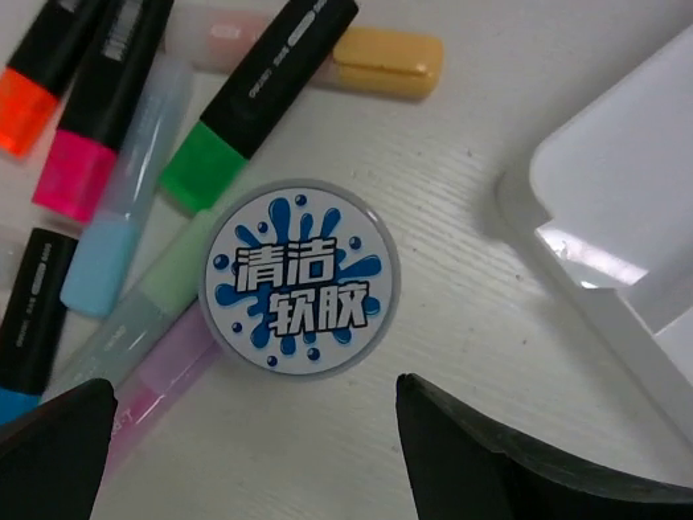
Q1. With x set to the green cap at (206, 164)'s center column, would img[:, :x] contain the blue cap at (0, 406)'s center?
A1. Yes.

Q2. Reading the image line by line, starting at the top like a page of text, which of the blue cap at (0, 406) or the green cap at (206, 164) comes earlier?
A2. The green cap.

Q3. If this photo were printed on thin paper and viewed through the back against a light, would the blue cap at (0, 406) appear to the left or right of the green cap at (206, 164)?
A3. Right.

